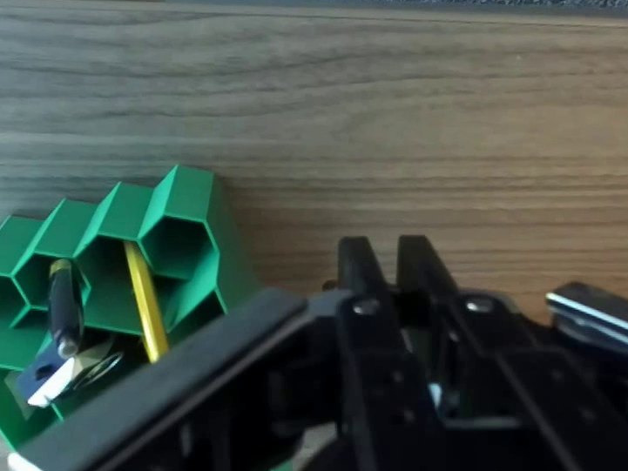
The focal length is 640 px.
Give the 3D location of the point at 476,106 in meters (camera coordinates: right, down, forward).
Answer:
(0.061, -0.049, 0.244)

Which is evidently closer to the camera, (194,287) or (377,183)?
(194,287)

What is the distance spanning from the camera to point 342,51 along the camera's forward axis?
0.757 feet

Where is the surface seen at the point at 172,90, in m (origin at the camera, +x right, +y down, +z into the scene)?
(-0.053, -0.054, 0.233)

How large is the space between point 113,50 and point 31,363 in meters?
0.113

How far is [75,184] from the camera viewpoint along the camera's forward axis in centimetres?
24.9

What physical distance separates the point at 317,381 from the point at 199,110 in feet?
0.475

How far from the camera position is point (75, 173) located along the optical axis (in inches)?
9.71

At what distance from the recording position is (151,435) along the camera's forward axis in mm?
91

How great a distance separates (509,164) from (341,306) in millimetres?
150

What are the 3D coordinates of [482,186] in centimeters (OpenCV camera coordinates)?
(6.8, -2.0, 26.1)

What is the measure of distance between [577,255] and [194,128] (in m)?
0.170

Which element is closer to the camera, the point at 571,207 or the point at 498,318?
the point at 498,318

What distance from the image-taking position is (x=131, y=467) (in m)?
0.086

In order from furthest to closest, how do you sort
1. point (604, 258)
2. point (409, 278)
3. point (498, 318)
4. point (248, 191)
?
point (604, 258) → point (248, 191) → point (409, 278) → point (498, 318)

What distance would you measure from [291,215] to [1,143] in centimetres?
11.7

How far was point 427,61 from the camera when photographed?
0.235 meters

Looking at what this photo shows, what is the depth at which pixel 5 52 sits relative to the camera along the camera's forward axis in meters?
0.222

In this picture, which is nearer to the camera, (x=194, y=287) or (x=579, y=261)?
(x=194, y=287)

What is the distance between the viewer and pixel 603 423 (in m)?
0.091

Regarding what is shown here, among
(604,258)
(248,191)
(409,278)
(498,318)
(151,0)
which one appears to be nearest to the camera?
(498,318)

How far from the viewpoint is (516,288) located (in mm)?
287
